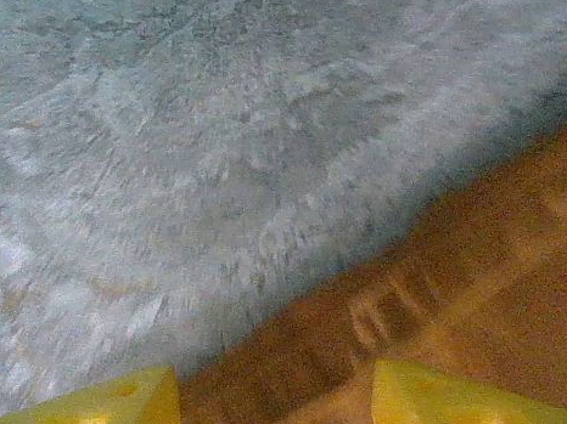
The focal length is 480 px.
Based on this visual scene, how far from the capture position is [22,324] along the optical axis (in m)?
0.13

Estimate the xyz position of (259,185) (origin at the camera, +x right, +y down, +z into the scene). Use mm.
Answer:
(-6, -6, 113)

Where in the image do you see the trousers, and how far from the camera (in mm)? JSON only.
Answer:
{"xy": [537, 267], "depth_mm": 104}

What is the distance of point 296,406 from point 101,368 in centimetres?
5.5

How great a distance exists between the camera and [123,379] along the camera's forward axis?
0.08 meters

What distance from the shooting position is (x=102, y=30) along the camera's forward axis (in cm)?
10.9

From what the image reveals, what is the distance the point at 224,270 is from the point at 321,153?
0.123 ft

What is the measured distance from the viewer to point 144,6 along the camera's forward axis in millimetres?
107

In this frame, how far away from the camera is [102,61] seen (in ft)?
0.36

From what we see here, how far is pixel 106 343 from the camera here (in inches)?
4.94

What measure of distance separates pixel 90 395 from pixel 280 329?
51 millimetres

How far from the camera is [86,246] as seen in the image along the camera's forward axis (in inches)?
4.74

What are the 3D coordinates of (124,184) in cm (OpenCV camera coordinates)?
(-3.9, -0.7, 11.6)

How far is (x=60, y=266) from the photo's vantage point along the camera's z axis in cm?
12.2
